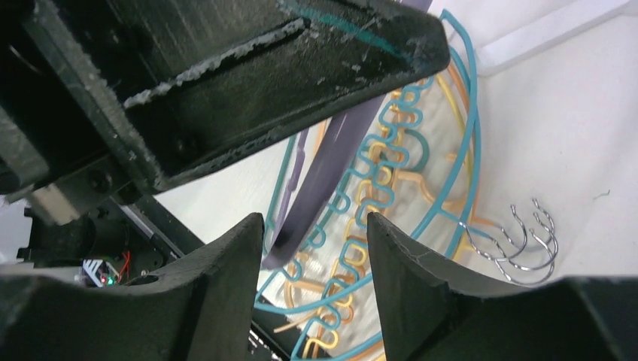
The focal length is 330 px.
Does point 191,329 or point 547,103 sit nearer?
point 191,329

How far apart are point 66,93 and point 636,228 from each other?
1.441ft

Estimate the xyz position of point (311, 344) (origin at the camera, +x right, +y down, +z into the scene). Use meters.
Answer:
(-0.007, 0.187, 0.372)

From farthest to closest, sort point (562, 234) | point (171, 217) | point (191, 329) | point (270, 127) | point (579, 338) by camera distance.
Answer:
point (171, 217) → point (562, 234) → point (270, 127) → point (191, 329) → point (579, 338)

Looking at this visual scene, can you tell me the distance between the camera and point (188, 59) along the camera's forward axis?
0.283ft

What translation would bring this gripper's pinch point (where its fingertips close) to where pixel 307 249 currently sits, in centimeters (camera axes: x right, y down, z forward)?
(-1.1, 7.0, 26.8)

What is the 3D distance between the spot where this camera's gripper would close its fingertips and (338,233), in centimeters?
26.4

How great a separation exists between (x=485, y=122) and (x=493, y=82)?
0.170 ft

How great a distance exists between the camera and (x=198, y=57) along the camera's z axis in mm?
86

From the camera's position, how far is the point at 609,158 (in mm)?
328

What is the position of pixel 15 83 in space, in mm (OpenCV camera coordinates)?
(-69, -23, 74)

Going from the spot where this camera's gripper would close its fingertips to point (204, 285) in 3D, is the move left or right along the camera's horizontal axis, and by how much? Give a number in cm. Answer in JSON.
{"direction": "left", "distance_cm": 2.4}

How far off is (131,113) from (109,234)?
0.48 meters

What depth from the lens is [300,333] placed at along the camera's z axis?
0.39 meters

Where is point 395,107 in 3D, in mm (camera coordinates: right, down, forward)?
(94, -89, 390)

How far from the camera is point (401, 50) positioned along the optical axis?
8.1 centimetres

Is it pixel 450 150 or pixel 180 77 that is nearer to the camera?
pixel 180 77

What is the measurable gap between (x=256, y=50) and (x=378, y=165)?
305mm

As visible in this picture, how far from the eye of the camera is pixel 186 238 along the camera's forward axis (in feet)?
1.59

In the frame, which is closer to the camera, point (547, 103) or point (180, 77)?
point (180, 77)

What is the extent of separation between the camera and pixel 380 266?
12.1 centimetres

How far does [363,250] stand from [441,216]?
0.10m

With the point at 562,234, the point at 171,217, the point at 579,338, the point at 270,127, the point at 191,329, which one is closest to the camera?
the point at 579,338

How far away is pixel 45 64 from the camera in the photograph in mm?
79

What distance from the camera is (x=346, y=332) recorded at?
380 mm

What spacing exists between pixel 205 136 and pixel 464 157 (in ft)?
0.97

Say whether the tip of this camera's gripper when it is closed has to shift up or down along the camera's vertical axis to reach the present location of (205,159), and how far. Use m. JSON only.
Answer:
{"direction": "up", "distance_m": 0.023}
